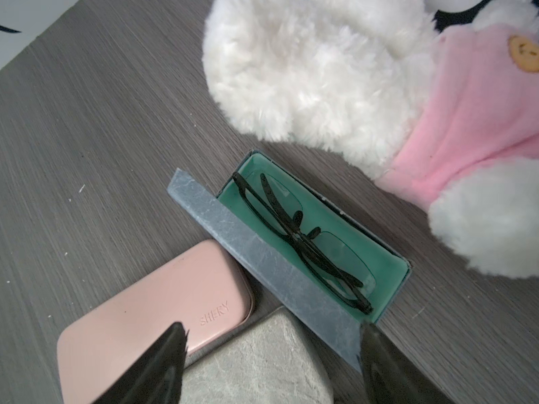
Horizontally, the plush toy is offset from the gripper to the right.
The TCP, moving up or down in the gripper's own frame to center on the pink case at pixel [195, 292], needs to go 48 mm down.
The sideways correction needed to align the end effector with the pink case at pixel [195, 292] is 66 mm to the left.
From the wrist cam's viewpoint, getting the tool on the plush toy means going up.
